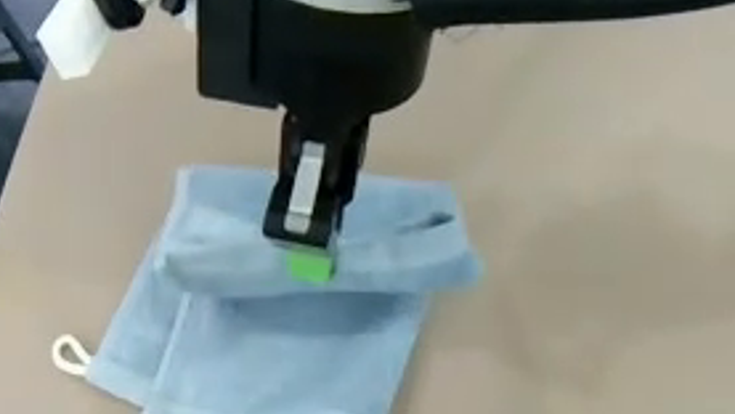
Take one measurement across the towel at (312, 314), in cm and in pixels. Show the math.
Real size: about 17.6 cm
Opposite edges: (158, 240), (407, 360)
Size in the image = sqrt((407 - 158)^2 + (360 - 240)^2) = 276 px
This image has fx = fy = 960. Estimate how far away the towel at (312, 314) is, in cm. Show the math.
Distance = focal length * real size / size in the image = 960 * 17.6 / 276 = 61.2 cm
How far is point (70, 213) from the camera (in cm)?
61.5
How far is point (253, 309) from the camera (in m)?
0.577
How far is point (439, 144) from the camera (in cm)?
63.8
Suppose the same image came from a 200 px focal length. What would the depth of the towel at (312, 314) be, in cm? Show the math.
Distance = focal length * real size / size in the image = 200 * 17.6 / 276 = 12.8 cm
